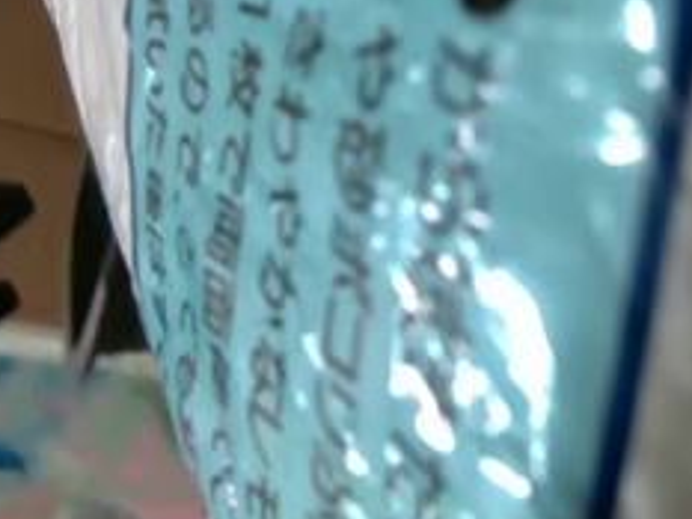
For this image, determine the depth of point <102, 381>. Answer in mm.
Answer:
1072 millimeters
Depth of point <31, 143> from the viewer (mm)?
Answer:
910 millimeters
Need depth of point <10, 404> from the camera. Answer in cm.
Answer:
106.0 centimeters
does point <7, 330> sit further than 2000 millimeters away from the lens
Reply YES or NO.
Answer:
NO
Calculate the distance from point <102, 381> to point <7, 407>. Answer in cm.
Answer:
9.8 centimeters
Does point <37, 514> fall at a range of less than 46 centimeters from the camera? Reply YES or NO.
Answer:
NO
